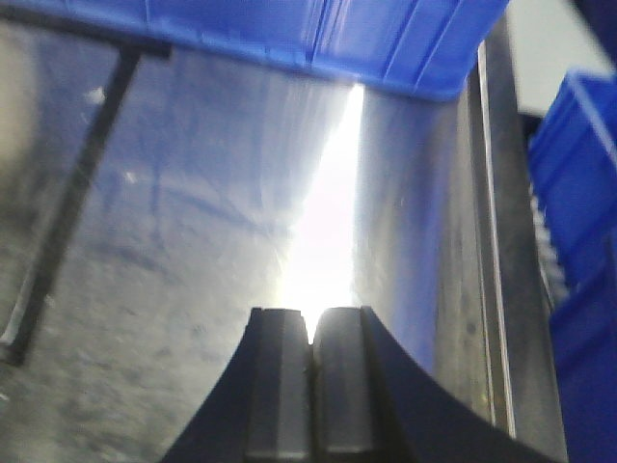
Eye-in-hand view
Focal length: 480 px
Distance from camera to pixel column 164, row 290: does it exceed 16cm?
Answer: yes
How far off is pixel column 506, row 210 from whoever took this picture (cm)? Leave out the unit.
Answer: 37.9
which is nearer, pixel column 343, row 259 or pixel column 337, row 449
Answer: pixel column 337, row 449
